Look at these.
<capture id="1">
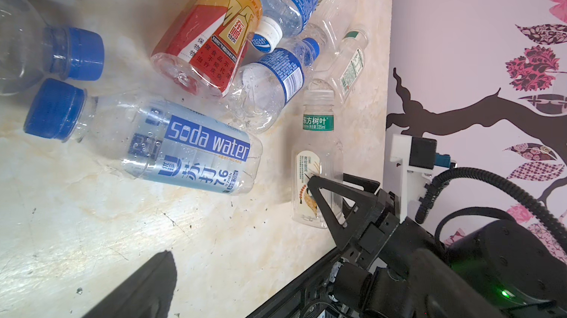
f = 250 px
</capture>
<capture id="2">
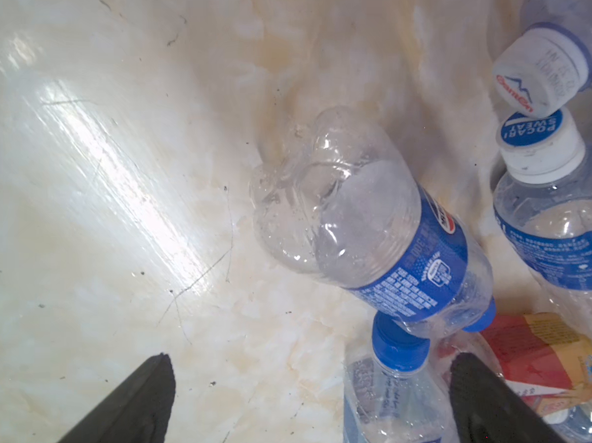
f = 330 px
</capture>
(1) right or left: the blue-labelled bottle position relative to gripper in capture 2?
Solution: right
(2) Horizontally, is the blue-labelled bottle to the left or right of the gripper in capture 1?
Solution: left
